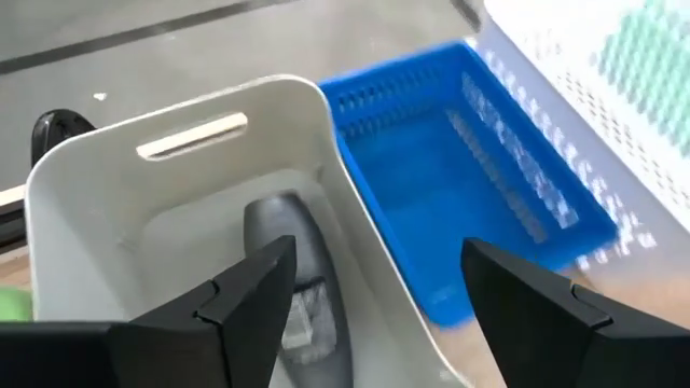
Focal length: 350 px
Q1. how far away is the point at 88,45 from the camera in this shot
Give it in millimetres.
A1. ~1424 mm

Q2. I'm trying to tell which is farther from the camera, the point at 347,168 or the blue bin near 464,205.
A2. The blue bin near 464,205

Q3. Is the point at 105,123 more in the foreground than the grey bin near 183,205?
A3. No

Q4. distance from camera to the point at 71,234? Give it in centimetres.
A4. ~16.1 cm

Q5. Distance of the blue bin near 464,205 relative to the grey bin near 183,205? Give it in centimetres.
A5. ~18.7 cm

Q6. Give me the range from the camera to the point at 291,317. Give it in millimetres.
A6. ~174 mm

